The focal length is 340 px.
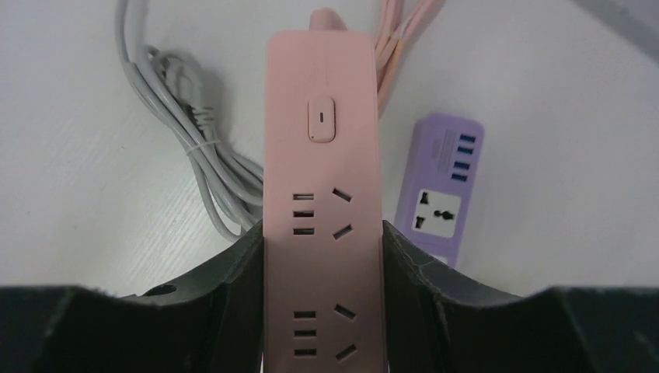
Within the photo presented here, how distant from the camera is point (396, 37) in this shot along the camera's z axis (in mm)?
282

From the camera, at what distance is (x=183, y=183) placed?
0.29 meters

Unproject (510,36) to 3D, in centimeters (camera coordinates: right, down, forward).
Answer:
(16.1, -13.3, 29.3)

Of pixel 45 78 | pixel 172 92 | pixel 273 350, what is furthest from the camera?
pixel 45 78

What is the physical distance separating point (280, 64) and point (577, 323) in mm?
123

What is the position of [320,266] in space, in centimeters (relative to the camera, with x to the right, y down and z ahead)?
(-0.3, 2.8, 11.9)

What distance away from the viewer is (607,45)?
29.3 cm

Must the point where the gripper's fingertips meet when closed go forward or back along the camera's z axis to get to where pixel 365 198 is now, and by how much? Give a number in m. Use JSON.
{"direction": "back", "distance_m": 0.026}

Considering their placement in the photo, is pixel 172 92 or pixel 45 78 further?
pixel 45 78

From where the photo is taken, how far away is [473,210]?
0.30 m

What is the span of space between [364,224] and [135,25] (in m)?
0.29

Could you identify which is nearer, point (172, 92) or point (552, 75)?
point (172, 92)

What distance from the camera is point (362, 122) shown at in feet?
0.42

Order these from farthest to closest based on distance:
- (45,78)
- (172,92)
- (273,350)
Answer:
1. (45,78)
2. (172,92)
3. (273,350)

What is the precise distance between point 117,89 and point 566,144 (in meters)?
0.40

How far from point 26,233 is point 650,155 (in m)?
0.56

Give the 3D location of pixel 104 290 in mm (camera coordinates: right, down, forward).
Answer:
(-199, 91, 297)

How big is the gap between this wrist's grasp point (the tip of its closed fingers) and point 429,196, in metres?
0.14

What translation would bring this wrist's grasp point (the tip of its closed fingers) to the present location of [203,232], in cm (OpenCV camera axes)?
(-10.8, 2.3, 14.6)

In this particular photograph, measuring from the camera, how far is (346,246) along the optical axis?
0.12m

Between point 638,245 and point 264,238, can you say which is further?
point 638,245

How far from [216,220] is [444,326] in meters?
0.23

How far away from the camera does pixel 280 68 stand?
130 mm

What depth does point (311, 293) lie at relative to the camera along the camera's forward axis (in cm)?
11.7

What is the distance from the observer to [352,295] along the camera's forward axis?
11.7 cm

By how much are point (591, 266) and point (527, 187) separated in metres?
0.09

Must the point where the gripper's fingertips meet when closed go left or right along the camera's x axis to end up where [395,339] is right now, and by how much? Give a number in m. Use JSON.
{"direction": "right", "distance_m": 0.022}
